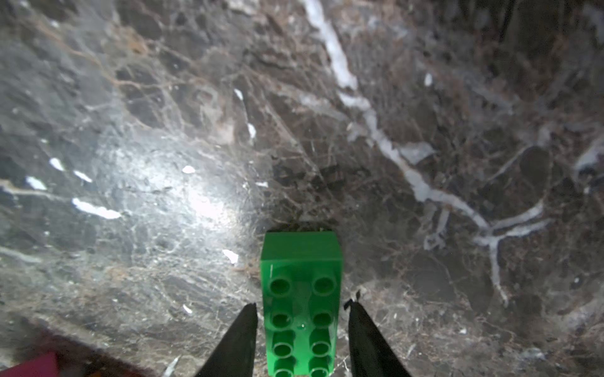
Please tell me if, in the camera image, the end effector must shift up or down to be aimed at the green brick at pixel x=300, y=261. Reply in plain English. Up, in its own frame.
